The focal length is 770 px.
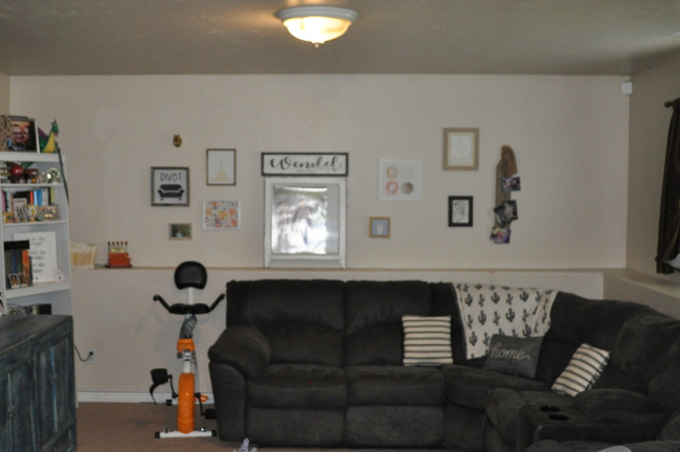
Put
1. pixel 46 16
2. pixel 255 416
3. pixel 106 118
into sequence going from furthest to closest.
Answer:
pixel 106 118
pixel 255 416
pixel 46 16

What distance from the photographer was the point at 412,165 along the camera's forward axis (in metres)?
6.29

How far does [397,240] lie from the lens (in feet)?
20.8

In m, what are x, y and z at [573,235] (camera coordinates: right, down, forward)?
(1.90, 0.08, 6.42)

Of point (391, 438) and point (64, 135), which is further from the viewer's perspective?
point (64, 135)

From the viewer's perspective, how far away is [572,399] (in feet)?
14.5

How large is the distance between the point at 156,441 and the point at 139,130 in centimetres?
249

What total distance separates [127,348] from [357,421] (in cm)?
207

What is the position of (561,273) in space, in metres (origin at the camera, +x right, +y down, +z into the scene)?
(1.74, 0.38, 6.23)

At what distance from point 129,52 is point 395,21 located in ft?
6.32

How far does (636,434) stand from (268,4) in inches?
109

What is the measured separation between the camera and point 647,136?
601 centimetres

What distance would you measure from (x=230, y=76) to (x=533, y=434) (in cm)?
369

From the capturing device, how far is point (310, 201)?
20.5 feet

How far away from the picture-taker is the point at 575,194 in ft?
21.0

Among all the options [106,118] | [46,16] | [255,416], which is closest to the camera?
[46,16]

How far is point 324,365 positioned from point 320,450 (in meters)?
0.63

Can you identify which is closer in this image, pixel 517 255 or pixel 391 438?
pixel 391 438

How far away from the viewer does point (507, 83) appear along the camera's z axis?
6.28m

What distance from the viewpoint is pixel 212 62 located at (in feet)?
18.0

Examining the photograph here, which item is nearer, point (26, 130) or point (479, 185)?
point (26, 130)

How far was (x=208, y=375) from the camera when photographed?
19.9ft

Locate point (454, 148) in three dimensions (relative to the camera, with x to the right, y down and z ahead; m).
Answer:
(0.92, -0.63, 6.28)
